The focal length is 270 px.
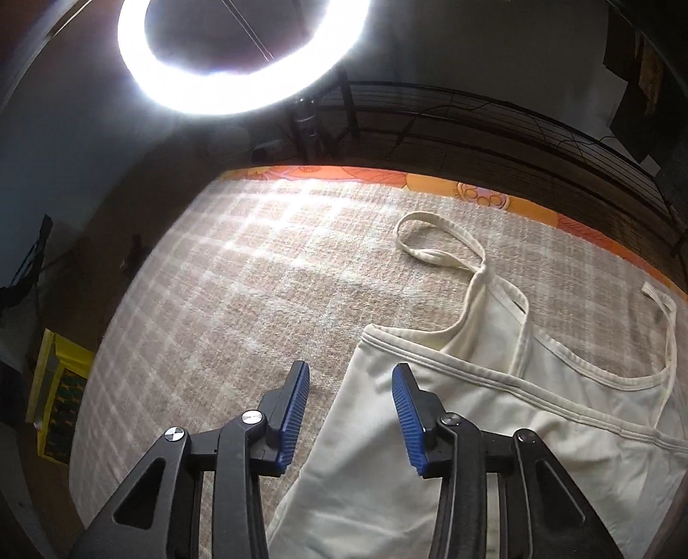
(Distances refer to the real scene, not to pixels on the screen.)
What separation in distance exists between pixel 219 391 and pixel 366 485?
11.9 cm

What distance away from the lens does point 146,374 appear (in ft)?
0.632

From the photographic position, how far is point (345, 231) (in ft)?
0.691

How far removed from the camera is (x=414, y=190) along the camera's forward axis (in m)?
0.217

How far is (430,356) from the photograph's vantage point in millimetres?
129

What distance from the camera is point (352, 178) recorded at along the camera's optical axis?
24.3 centimetres

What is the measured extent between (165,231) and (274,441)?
35.3 centimetres

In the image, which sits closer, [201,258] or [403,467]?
[403,467]

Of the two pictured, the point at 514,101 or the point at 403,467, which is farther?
the point at 514,101

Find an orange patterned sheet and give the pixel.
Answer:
[495,194]

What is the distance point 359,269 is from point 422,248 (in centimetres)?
4.9

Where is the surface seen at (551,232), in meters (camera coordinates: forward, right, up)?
(0.164, 0.168, 0.053)

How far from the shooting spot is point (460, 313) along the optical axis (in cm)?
15.5

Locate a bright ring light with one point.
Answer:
(241,56)

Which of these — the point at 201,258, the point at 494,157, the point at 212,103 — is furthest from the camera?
the point at 494,157

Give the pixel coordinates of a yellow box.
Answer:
(60, 387)

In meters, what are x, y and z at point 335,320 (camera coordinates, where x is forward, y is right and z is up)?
(0.174, -0.007, -0.015)

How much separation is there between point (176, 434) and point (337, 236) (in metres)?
0.180

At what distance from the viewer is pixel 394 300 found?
0.171m

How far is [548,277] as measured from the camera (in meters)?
0.147
